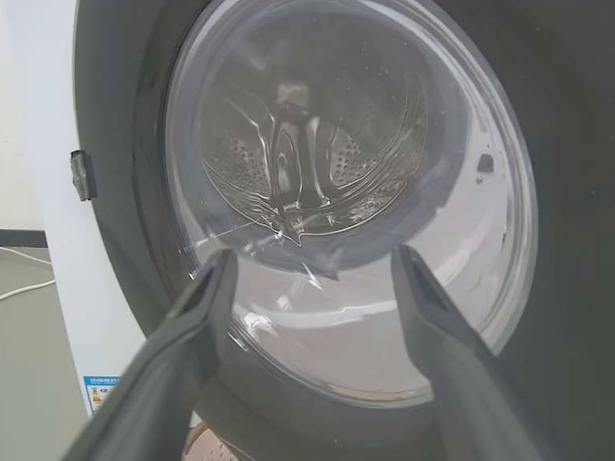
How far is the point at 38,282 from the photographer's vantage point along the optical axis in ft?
3.149

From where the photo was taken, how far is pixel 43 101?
37.4 centimetres

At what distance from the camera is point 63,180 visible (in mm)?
411

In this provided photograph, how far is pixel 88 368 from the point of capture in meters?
0.541

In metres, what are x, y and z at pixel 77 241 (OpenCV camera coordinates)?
(-0.258, 0.013, 0.448)

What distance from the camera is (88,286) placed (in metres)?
0.478

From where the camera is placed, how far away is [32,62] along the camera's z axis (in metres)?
0.359

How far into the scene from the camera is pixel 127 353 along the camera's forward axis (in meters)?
0.530

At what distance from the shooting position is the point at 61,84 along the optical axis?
366mm

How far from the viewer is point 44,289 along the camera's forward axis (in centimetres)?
93.7

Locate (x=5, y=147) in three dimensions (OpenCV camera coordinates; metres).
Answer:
(-0.722, -0.200, 0.954)
